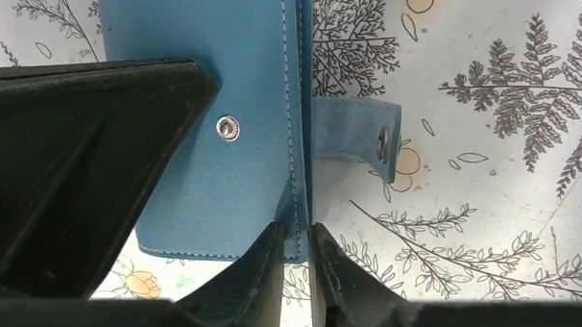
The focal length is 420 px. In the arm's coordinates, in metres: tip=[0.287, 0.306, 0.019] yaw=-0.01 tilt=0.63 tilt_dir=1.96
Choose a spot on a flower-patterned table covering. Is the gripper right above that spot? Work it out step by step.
Flower-patterned table covering: pixel (529, 44)
Where the gripper would land: (295, 232)
Gap right in the picture ≈ 0.070 m
Gap up in the picture ≈ 0.064 m
Picture right, in the arm's axes = (cos(yaw), sin(yaw)) = (cos(-0.01), sin(-0.01)) = (1.000, -0.010)
Picture up, in the arm's axes = (-sin(yaw), cos(yaw)) = (0.010, 1.000)
Move = gap right × picture right + gap up × picture up = 0.070 × (1.000, -0.010) + 0.064 × (0.010, 1.000) = (0.071, 0.063) m
Goal = tip + move = (0.287, 0.306) + (0.071, 0.063) = (0.358, 0.369) m
Distance to move = √(0.071² + 0.063²) = 0.095 m
Lined up (within 0.02 m)? 0.095 ≥ 0.02, so no
